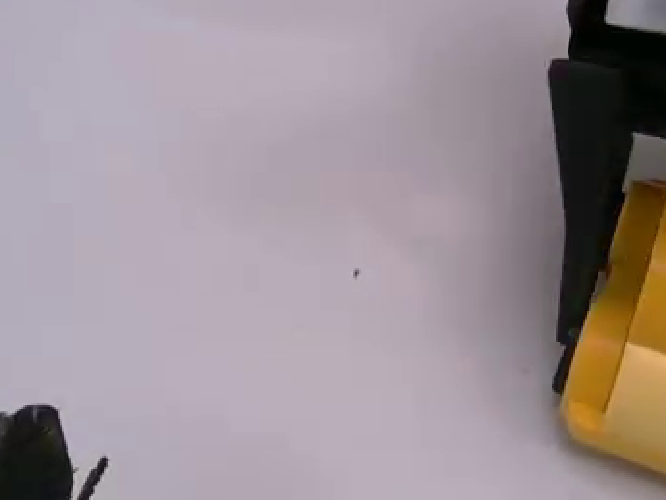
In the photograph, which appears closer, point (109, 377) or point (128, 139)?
point (109, 377)

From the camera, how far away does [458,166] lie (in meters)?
0.279

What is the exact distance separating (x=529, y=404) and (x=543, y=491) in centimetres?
2.5

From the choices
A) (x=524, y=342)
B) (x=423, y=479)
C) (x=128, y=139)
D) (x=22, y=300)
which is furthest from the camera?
(x=128, y=139)

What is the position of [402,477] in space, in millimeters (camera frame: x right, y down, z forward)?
(19, 61, 210)

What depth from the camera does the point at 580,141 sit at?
0.184 metres

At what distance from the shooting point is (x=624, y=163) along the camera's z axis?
19.3cm

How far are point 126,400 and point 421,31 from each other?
0.200 meters

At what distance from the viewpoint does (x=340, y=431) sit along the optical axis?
0.221m

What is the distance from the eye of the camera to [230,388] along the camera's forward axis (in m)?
0.234

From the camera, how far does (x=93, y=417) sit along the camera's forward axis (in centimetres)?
23.4

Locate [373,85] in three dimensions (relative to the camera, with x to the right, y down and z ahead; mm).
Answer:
(17, -69, 314)

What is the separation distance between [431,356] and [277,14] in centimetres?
19.8

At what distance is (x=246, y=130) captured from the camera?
306 millimetres

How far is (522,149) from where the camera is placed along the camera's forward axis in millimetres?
281

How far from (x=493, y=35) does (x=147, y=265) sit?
17.8 cm

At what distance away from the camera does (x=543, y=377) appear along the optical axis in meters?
0.222

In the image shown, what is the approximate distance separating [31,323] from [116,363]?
1.40 inches

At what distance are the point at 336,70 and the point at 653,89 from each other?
0.548 ft

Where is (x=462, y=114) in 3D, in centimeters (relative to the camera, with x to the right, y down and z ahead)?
(5.2, -5.4, 29.7)

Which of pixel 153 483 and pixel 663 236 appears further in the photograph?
pixel 153 483

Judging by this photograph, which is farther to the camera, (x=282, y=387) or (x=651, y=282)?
(x=282, y=387)

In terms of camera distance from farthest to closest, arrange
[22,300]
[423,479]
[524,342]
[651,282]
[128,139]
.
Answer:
[128,139] > [22,300] > [524,342] > [423,479] > [651,282]
